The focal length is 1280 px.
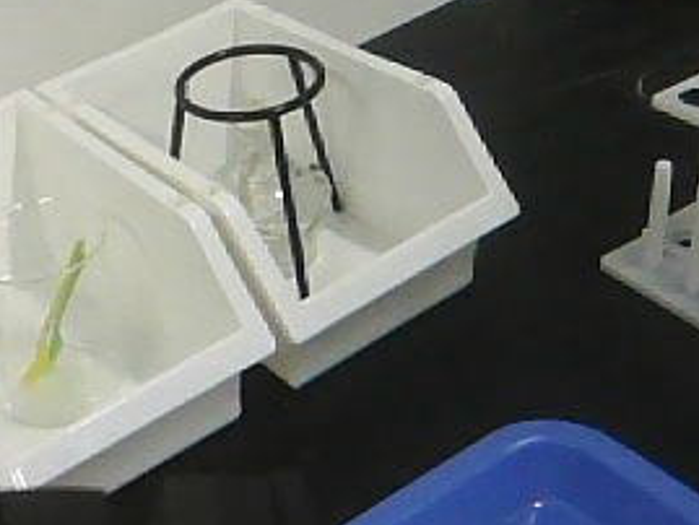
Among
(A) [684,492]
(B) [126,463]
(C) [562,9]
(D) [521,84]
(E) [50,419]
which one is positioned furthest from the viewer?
(C) [562,9]

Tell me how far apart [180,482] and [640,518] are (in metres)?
0.49

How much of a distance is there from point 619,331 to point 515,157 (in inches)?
7.10

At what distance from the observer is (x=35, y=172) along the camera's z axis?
2.369 feet

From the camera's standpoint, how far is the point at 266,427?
2.148ft

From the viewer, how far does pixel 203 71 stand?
72.7 centimetres

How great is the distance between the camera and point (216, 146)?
70.1 centimetres

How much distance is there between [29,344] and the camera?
0.66 metres

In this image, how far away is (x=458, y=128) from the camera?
0.69 m

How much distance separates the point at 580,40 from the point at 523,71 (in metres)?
0.06

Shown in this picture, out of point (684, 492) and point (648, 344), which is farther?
point (648, 344)

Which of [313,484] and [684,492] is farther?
[313,484]

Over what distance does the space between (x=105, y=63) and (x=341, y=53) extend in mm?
141

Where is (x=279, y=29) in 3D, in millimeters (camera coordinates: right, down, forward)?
(-42, -141, 778)

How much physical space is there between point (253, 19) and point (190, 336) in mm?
243

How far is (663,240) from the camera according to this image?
2.351ft

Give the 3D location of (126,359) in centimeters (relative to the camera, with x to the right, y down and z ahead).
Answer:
(-12.0, 5.4, 68.6)

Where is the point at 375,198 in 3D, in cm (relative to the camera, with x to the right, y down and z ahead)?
(1.5, -3.7, 76.8)

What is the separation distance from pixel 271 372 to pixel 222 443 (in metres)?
0.06

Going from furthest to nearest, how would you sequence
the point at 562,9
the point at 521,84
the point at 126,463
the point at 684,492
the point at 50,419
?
the point at 562,9 → the point at 521,84 → the point at 50,419 → the point at 126,463 → the point at 684,492

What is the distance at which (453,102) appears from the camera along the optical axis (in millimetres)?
696

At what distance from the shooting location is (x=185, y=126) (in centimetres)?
71.8

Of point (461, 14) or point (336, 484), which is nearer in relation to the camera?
point (336, 484)
